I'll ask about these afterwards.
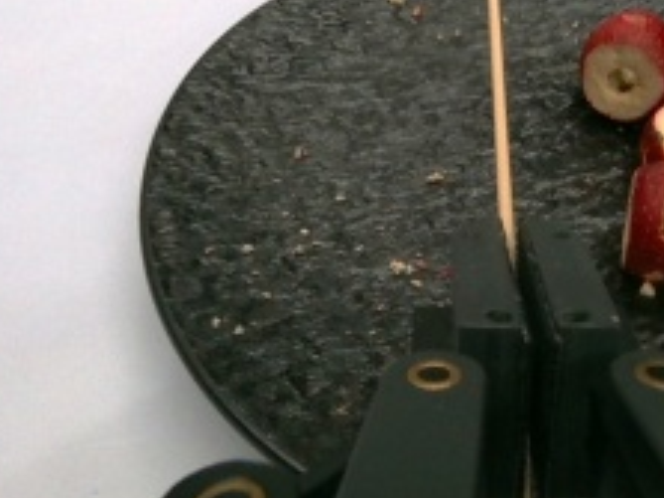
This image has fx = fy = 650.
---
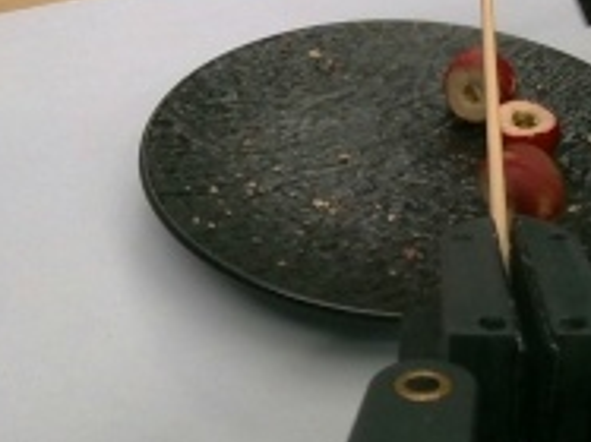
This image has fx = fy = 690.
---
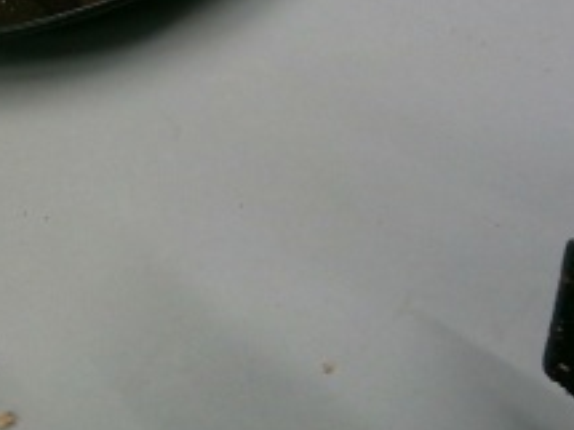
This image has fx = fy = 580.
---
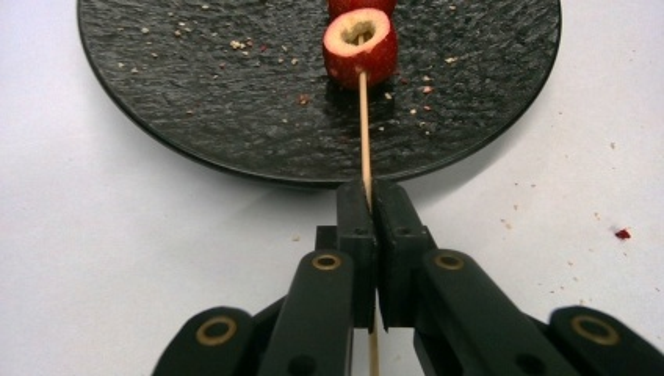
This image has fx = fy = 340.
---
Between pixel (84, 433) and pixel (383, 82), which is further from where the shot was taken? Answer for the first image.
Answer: Pixel (383, 82) is further.
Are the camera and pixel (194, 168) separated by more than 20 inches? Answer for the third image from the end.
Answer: No.
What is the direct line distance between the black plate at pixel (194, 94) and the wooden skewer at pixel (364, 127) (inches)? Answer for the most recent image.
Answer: It comes to 2.7 inches.
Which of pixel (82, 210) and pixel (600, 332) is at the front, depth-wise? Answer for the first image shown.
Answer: Going with pixel (600, 332).
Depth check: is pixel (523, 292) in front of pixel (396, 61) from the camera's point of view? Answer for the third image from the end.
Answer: Yes.
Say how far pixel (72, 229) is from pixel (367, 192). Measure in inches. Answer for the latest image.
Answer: The distance is about 4.4 inches.
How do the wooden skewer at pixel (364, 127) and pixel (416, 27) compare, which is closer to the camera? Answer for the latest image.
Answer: the wooden skewer at pixel (364, 127)
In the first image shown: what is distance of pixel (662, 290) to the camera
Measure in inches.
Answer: 6.0 inches.
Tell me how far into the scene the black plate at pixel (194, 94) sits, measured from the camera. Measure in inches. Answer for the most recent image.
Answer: 5.2 inches from the camera.
